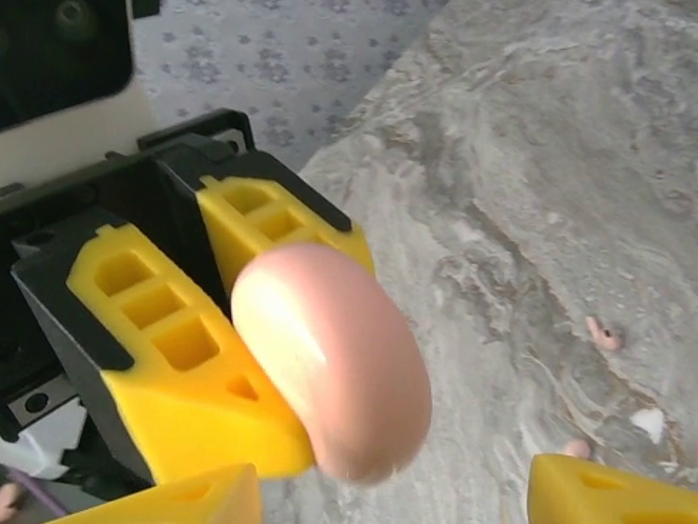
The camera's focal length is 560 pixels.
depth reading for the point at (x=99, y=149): 15.7 cm.
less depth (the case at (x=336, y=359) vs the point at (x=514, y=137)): The case at (x=336, y=359).
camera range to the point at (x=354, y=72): 76.2 cm.
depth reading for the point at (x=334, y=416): 8.4 cm.
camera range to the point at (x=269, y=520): 48.7 cm.
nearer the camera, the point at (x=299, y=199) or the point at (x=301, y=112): The point at (x=299, y=199).
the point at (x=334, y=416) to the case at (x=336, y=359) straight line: 0.9 cm.
